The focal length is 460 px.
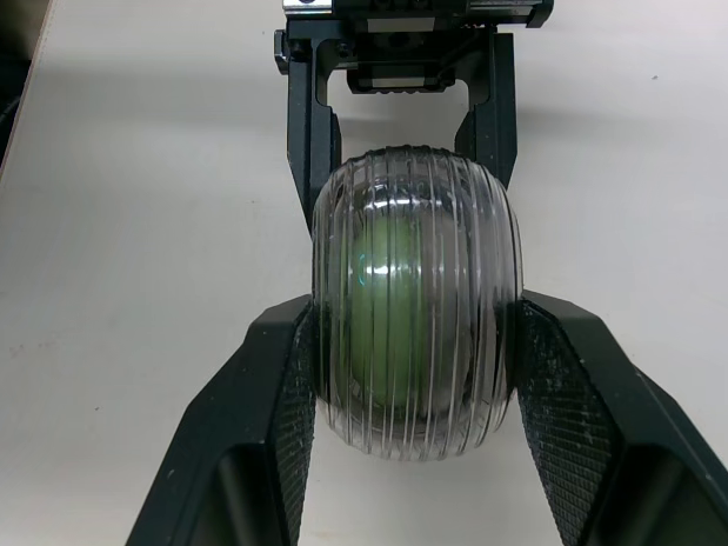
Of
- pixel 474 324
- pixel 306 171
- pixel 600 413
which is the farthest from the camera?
pixel 306 171

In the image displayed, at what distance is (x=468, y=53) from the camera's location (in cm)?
14.5

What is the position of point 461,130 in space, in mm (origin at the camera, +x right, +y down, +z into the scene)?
(32, -48, 153)

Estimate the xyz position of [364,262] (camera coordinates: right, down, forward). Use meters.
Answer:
(0.000, -0.002, 0.085)

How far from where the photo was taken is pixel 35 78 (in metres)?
0.231

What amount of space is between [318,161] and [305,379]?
8.0 centimetres

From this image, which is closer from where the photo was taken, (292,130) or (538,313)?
(538,313)

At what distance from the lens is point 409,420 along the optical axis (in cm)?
8.5

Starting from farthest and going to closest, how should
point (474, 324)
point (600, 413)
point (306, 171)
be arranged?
point (306, 171), point (474, 324), point (600, 413)

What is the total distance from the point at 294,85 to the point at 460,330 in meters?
0.099

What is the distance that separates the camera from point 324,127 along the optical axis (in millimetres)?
141

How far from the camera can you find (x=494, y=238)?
0.088 meters

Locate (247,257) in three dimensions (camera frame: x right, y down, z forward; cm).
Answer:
(-4.9, -0.7, 19.3)

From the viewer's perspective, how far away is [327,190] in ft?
0.329

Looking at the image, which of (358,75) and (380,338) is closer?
(380,338)

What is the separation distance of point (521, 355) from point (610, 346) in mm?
19

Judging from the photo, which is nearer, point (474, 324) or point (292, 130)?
point (474, 324)

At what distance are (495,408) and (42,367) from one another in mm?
181

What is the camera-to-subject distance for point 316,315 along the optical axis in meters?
0.089

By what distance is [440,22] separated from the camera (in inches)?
5.12

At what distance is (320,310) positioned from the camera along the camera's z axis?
89 millimetres

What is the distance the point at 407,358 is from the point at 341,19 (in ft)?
0.330

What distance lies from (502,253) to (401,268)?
21 mm
